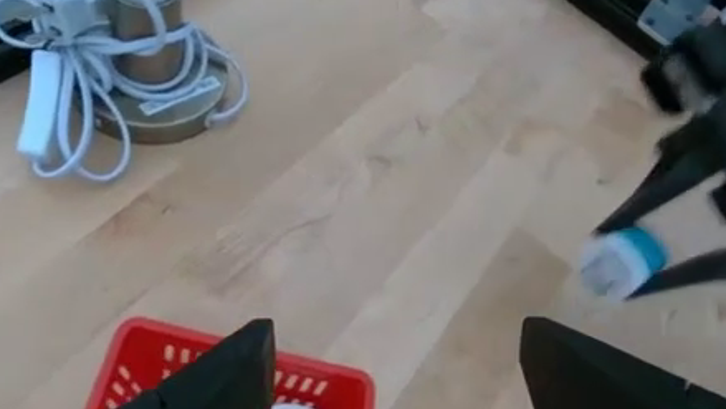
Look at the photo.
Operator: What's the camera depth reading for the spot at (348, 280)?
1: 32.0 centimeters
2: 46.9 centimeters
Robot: 1
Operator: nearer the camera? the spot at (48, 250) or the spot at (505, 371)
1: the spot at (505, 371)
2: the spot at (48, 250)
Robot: 2
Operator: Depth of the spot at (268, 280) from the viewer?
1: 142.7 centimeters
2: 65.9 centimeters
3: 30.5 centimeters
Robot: 3
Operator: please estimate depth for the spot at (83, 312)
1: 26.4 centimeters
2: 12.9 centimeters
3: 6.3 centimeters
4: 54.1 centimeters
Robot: 1
